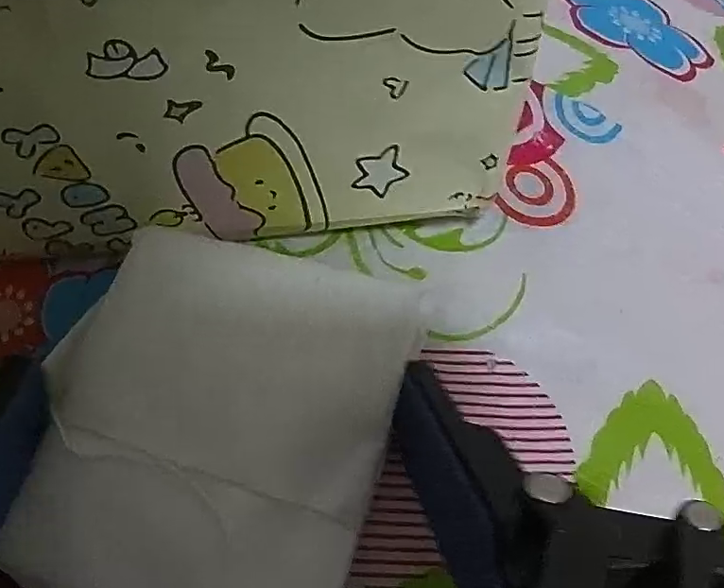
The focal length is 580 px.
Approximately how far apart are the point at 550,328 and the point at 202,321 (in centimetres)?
8.5

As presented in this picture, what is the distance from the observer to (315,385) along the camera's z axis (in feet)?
0.364

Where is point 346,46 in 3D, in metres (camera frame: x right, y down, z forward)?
(-0.002, -0.046, 0.102)

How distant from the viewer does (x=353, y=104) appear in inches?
4.52

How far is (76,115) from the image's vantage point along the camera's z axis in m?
0.099

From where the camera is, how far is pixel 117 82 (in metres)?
0.096

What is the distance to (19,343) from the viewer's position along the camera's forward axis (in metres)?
0.124

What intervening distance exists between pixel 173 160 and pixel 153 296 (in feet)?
0.095

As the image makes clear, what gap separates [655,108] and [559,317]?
11.5cm

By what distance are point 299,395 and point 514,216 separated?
87mm

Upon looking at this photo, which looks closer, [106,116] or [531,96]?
[106,116]

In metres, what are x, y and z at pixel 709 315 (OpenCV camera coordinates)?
(0.103, 0.009, 0.148)

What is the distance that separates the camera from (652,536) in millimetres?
77

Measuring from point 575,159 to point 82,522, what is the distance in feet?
0.558

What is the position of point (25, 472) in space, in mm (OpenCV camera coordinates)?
(-59, 35, 90)

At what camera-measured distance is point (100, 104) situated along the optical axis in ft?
0.324

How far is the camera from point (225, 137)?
113 mm

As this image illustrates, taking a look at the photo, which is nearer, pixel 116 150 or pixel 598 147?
pixel 116 150

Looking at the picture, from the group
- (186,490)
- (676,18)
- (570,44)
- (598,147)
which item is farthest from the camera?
(676,18)

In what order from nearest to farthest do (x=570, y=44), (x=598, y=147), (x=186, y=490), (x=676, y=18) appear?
(x=186, y=490) < (x=598, y=147) < (x=570, y=44) < (x=676, y=18)

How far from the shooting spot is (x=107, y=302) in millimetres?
112

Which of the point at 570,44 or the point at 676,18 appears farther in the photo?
the point at 676,18
